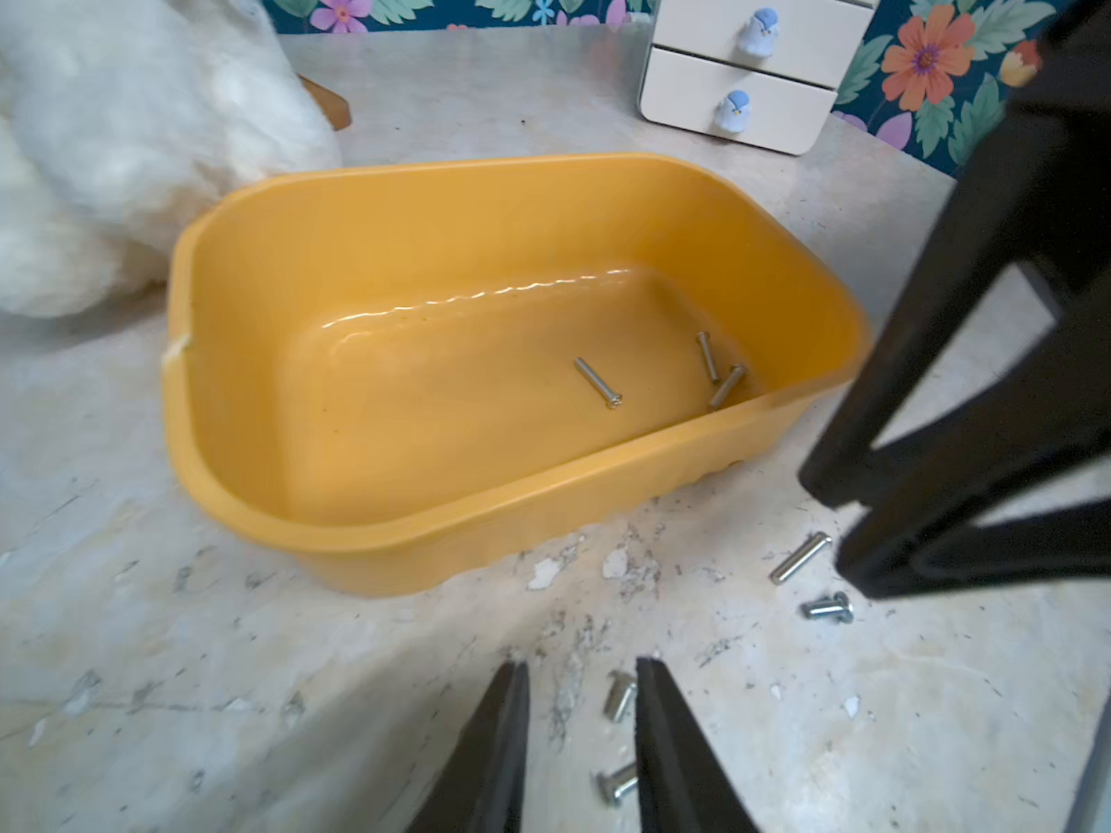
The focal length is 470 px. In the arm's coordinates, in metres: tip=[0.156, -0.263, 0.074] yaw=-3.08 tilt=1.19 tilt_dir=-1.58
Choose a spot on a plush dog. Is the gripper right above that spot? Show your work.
Plush dog: pixel (118, 111)
Going straight down, the gripper lands at: (555, 739)
Gap right in the picture ≈ -0.144 m
Gap up in the picture ≈ 0.128 m
Picture right, in the arm's axes = (cos(yaw), sin(yaw)) = (cos(-3.08), sin(-3.08)) = (-0.998, -0.062)
Picture up, in the arm's axes = (-sin(yaw), cos(yaw)) = (0.062, -0.998)
Move = gap right × picture right + gap up × picture up = -0.144 × (-0.998, -0.062) + 0.128 × (0.062, -0.998) = (0.152, -0.119) m
Target = tip + move = (0.156, -0.263) + (0.152, -0.119) = (0.308, -0.382) m
Length of the move = √(0.152² + (-0.119)²) = 0.193 m
Lined up (within 0.02 m)? 0.193 ≥ 0.02, so no
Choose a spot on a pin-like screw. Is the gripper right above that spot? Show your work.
Pin-like screw: pixel (622, 681)
Going straight down, the gripper lands at: (555, 739)
Gap right in the picture ≈ 0.022 m
Gap up in the picture ≈ 0.016 m
Picture right, in the arm's axes = (cos(yaw), sin(yaw)) = (cos(-3.08), sin(-3.08)) = (-0.998, -0.062)
Picture up, in the arm's axes = (-sin(yaw), cos(yaw)) = (0.062, -0.998)
Move = gap right × picture right + gap up × picture up = 0.022 × (-0.998, -0.062) + 0.016 × (0.062, -0.998) = (-0.021, -0.017) m
Target = tip + move = (0.156, -0.263) + (-0.021, -0.017) = (0.135, -0.280) m
Length of the move = √((-0.021)² + (-0.017)²) = 0.027 m
Lined up (within 0.02 m)? 0.027 ≥ 0.02, so no
